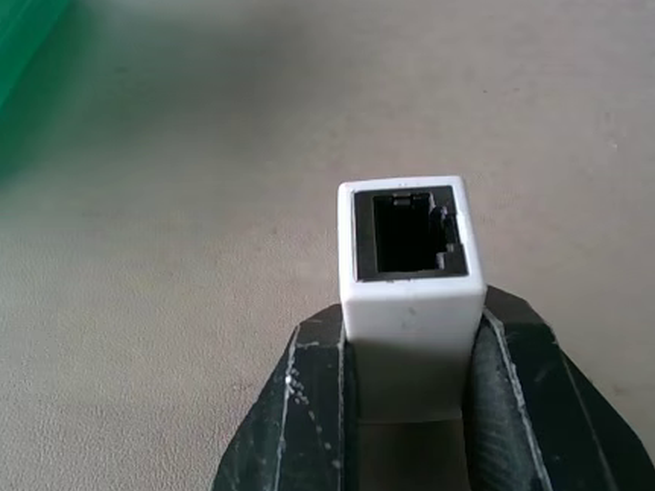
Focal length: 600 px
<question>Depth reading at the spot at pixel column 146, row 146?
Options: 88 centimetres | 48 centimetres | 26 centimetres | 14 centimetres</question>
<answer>14 centimetres</answer>
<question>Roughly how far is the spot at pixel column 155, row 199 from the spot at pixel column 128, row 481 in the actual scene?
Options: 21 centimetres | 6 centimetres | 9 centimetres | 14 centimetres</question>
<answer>6 centimetres</answer>
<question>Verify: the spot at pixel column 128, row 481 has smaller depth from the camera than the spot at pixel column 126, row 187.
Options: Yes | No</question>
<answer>Yes</answer>
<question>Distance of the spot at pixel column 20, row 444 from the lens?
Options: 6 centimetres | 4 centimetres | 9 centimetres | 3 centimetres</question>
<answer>9 centimetres</answer>
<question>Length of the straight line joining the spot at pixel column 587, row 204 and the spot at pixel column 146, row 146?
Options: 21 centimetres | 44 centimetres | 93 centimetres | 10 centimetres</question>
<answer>10 centimetres</answer>
